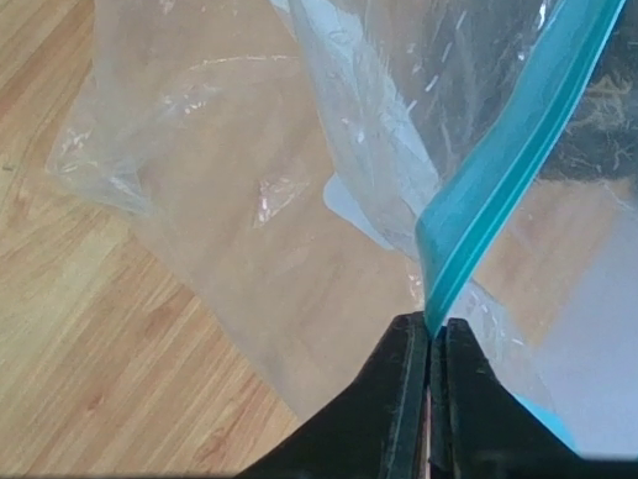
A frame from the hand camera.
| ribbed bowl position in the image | no ribbed bowl in this image |
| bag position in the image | (x=200, y=135) |
